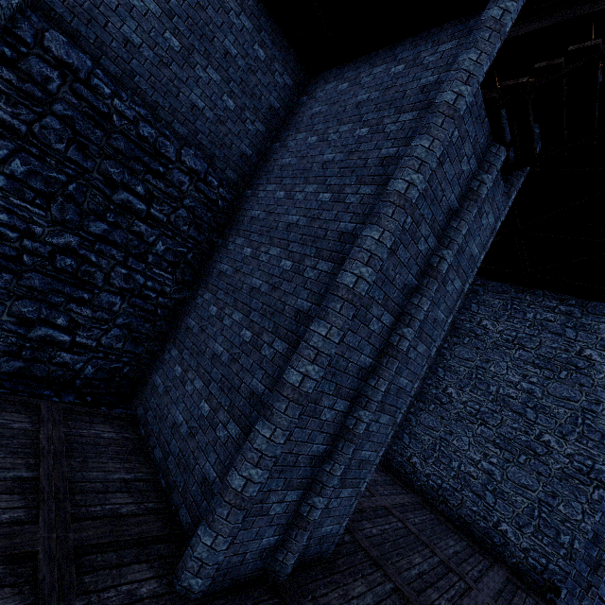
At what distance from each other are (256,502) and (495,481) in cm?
1133

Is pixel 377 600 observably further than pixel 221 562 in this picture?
Yes

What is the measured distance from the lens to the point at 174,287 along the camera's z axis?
7391 millimetres

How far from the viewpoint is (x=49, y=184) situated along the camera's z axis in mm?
5395

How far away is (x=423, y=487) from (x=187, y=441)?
1133cm

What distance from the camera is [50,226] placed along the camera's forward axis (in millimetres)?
5543

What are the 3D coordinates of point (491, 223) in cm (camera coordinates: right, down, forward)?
(382, -160, 613)

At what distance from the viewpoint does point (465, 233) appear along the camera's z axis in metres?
5.18

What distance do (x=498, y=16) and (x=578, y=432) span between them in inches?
489

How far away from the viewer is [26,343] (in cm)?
569

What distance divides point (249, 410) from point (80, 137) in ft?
18.9

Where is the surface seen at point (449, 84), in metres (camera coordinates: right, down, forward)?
(2.13, -3.15, 4.38)

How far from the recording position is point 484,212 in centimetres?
580

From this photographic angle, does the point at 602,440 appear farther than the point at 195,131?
Yes

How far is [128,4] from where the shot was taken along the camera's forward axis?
5.72m

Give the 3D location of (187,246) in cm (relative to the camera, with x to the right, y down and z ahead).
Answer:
(-279, -136, 734)

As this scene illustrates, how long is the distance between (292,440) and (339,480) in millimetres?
1859

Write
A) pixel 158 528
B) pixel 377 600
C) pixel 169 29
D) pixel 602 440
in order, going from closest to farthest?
pixel 158 528, pixel 377 600, pixel 169 29, pixel 602 440

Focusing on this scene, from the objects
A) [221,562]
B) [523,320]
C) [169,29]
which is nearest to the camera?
[221,562]

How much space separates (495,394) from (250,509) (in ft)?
39.3

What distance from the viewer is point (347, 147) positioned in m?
5.98

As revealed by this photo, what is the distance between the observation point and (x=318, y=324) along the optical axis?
161 inches
